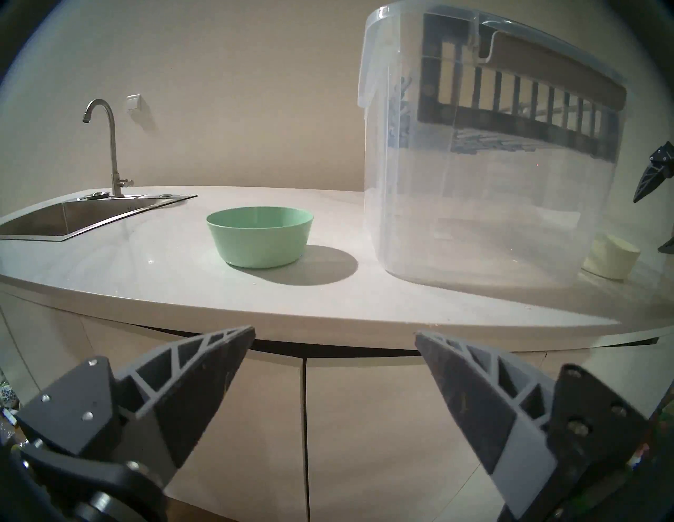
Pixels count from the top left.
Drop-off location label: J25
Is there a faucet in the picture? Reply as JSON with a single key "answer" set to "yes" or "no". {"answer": "yes"}
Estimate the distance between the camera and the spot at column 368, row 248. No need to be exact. About 35 centimetres from the camera.
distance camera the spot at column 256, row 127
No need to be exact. Looks like 107 centimetres.
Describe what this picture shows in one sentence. A gripper with two dark, pointed fingers faces a white countertop holding a light green bowl and a large clear plastic container, with a metal sink and faucet at the left.
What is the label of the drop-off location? The drop-off location label is J25.
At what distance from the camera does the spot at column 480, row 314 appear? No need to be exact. Roughly 20 centimetres.
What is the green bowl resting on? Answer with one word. Countertop
